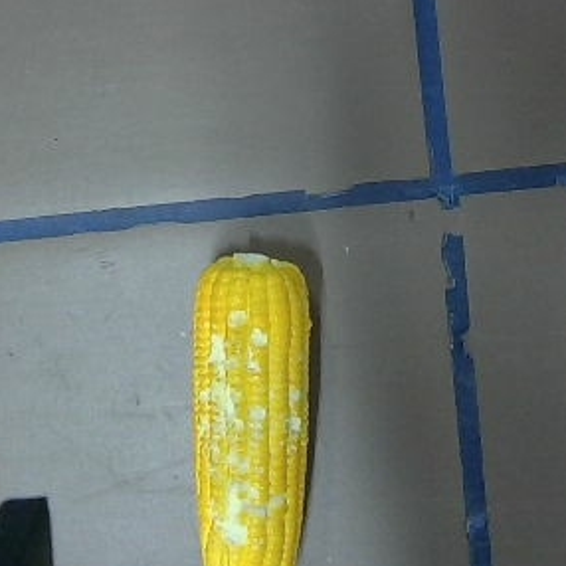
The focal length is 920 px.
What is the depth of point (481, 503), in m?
0.423
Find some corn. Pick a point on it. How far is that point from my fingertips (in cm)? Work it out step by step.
Where the fingertips would meet: pixel (324, 516), depth ≈ 16.0 cm
Corn: pixel (254, 297), depth ≈ 37.6 cm
Forward = object depth − fingertip depth = 37.6 − 16.0 = 21.6 cm
Right of the fingertips ≈ -1.3 cm
Down from the fingertips ≈ -1.1 cm
Total distance = √(forward² + right² + down²) = √(21.6² + (-1.3)² + (-1.1)²) = 21.7 cm
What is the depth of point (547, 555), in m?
0.423
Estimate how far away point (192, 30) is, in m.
0.415
